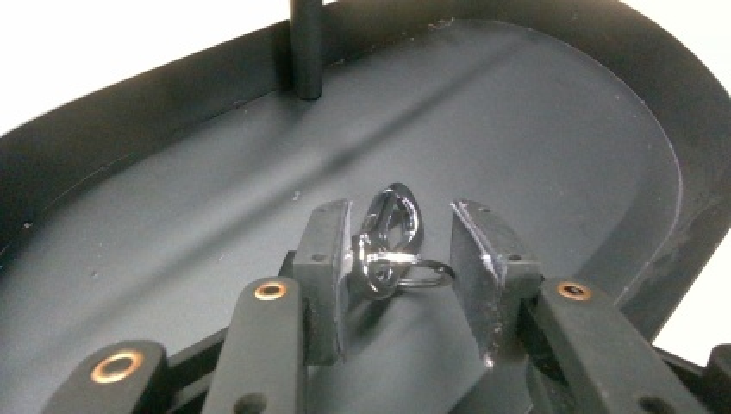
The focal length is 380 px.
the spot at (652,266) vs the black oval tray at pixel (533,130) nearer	The spot at (652,266).
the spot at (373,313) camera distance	119 millimetres.
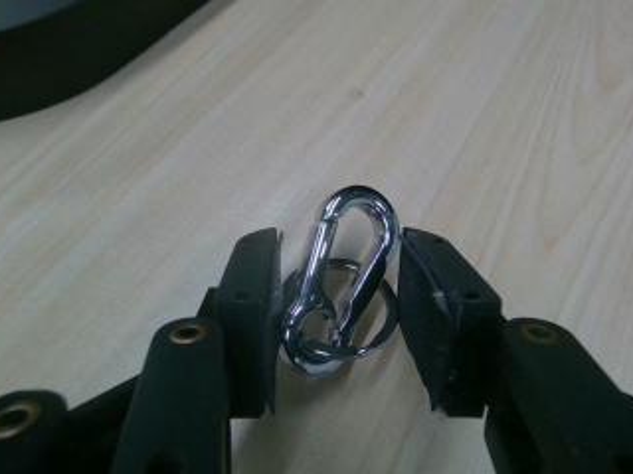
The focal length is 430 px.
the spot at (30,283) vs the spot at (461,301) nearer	The spot at (461,301).
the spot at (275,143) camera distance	148 millimetres.
